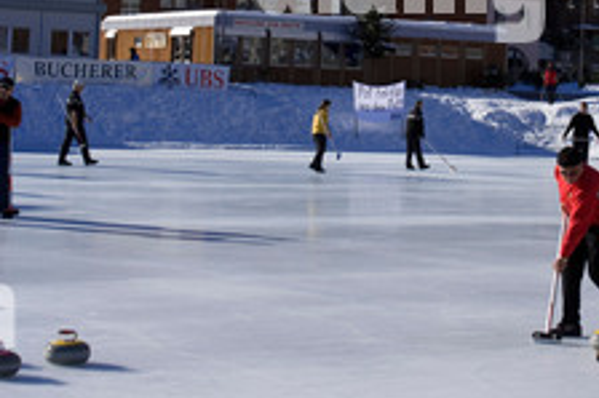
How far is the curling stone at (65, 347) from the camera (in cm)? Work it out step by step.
Edge pixels: (45, 351), (91, 351)
Actual size ≈ 24.7 cm
Apparent size = 91 - 45 = 46 px
Focal length ≈ 1360 px
Depth = focal length × actual size / apparent size = 1360 × 24.7 / 46 = 730.3 cm
